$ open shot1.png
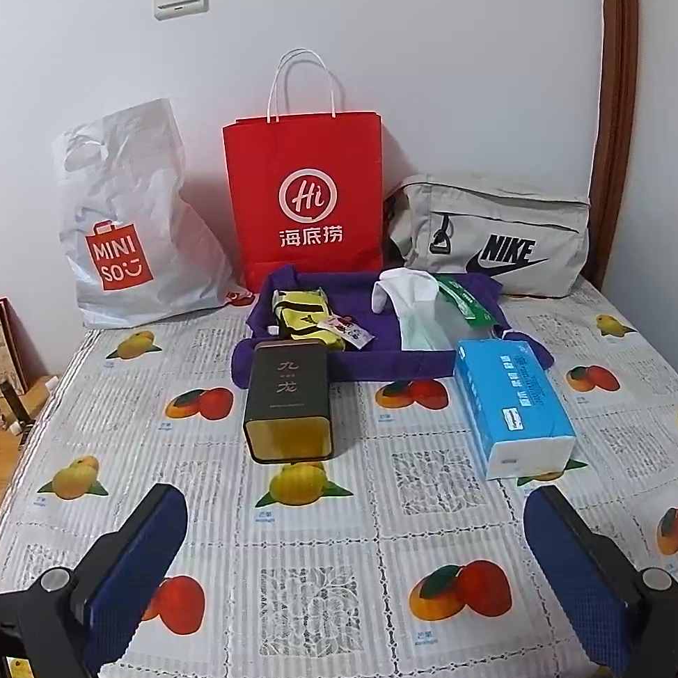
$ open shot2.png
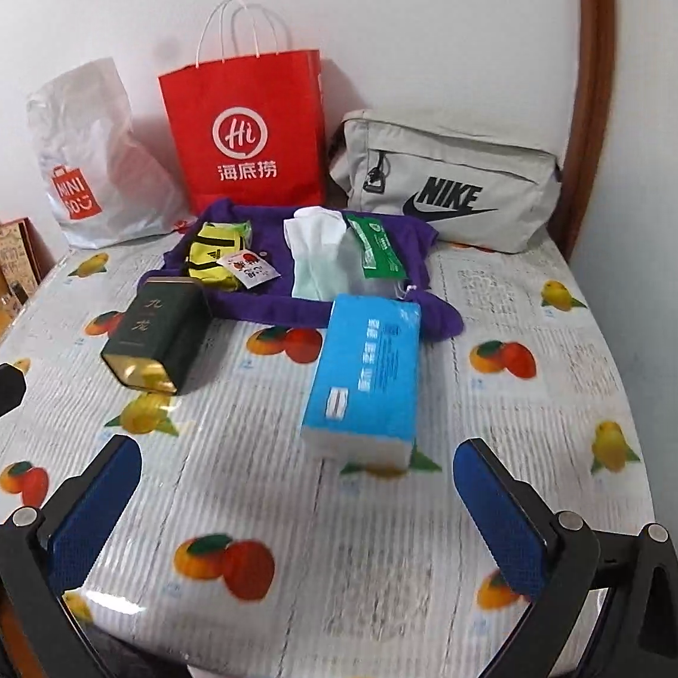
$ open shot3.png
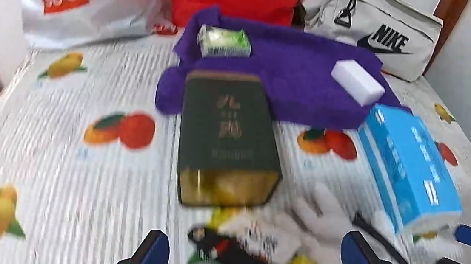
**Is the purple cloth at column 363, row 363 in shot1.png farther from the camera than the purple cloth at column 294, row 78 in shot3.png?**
yes

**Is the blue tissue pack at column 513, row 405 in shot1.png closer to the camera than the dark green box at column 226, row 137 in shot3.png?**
no

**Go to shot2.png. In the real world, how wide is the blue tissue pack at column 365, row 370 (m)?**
roughly 0.087 m

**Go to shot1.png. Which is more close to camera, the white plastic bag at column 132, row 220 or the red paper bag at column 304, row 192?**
the white plastic bag

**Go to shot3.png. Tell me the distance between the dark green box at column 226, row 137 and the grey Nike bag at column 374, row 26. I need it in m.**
roughly 0.415 m

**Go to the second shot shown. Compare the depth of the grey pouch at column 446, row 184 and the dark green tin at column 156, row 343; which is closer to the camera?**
the dark green tin

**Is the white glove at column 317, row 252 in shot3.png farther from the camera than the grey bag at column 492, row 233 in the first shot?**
no

